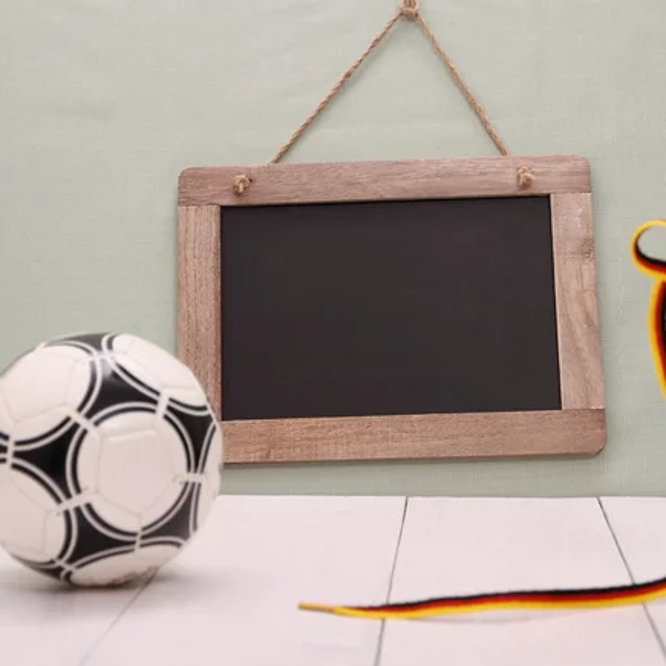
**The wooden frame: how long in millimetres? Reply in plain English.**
I'd put the wooden frame at 258 millimeters.

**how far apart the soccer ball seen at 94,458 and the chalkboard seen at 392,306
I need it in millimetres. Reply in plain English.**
~315 millimeters

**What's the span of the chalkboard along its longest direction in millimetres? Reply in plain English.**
I'd guess 256 millimeters.

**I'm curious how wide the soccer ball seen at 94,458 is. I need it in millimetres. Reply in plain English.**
114 millimeters wide.

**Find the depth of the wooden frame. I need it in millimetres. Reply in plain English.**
998 millimeters, roughly.

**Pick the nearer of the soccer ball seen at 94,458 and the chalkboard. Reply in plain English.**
Should be the soccer ball.

